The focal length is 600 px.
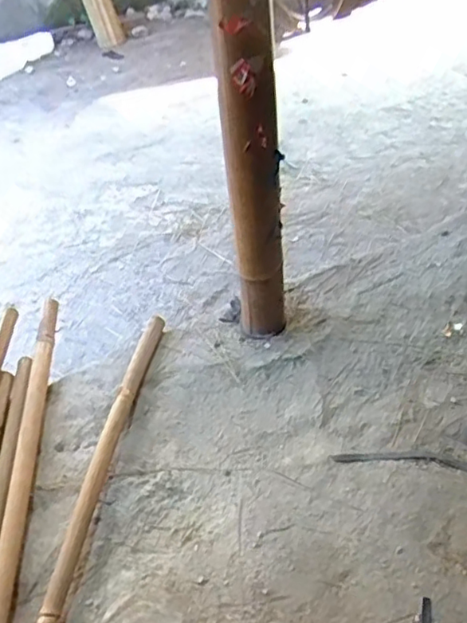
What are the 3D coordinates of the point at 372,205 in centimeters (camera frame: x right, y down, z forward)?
(48.9, -37.0, 212.9)

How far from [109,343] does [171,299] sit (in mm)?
240

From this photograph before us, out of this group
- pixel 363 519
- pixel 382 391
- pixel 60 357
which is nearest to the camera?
pixel 363 519

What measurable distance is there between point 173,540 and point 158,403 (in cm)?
26.6

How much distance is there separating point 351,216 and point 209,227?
0.506 m

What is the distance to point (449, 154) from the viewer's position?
235.8 centimetres

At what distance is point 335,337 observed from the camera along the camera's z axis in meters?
1.128

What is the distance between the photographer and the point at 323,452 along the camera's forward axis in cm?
93.2

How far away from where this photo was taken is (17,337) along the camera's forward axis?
180.5 centimetres

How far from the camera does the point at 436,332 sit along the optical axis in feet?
3.657

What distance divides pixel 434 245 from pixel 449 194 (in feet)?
2.970

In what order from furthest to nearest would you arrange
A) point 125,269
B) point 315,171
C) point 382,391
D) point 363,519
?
point 315,171 → point 125,269 → point 382,391 → point 363,519

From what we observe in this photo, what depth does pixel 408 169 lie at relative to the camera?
91.39 inches

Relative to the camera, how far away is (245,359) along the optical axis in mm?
1105

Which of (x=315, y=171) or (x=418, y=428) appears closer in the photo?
(x=418, y=428)

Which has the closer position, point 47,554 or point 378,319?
point 47,554

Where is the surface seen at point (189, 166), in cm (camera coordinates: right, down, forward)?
(-19.0, -62.7, 273.4)

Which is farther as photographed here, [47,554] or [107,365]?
[107,365]

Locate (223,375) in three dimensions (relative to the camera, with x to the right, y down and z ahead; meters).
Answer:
(-0.018, 0.117, 1.084)

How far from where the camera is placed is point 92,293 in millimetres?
1914

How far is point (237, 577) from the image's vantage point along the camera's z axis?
2.572ft

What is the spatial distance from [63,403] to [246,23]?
2.246ft

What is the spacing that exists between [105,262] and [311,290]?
1.044m
